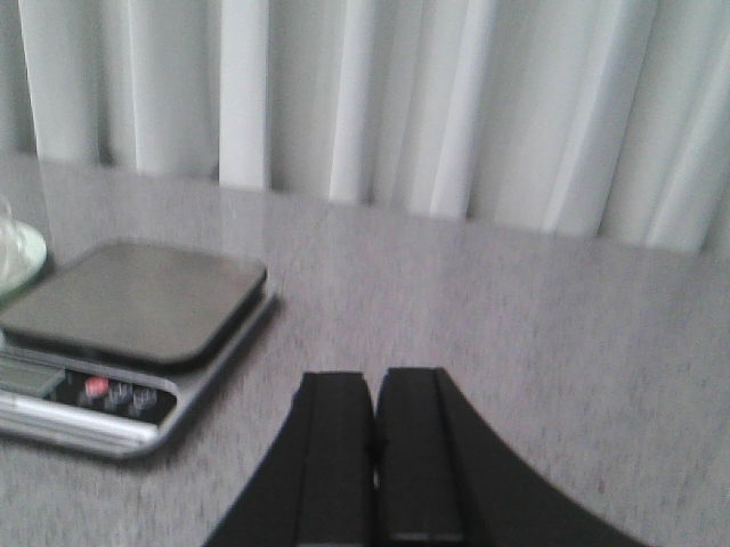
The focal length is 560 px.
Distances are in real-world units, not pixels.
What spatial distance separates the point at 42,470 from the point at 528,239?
0.530m

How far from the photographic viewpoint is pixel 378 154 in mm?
712

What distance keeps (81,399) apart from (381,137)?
19.33 inches

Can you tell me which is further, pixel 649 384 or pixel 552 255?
pixel 552 255

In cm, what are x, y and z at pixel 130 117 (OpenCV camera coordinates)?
(-30.4, -18.8, 74.7)

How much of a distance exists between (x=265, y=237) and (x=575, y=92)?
0.390 m

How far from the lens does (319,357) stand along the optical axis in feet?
1.330

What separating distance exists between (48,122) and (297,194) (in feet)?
1.112

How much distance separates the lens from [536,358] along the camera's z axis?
1.420 feet

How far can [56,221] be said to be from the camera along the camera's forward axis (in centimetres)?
57.1

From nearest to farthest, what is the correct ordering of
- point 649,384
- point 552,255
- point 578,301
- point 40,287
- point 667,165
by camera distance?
point 40,287 < point 649,384 < point 578,301 < point 552,255 < point 667,165

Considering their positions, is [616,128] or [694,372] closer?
[694,372]

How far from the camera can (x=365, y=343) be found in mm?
427

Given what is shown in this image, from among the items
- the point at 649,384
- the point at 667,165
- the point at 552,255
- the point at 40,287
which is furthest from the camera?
the point at 667,165

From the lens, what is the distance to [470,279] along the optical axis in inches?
21.55

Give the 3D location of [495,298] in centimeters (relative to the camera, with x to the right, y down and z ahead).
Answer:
(12.4, 3.5, 51.8)

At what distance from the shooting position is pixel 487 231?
26.29 inches

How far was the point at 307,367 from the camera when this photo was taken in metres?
0.393

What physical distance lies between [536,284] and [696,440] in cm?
21.2

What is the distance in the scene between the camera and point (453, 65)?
653 millimetres

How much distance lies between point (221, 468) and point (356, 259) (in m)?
0.290

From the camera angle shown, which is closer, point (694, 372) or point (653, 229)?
point (694, 372)

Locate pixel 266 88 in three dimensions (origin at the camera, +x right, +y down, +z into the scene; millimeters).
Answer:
(-113, -205, 672)
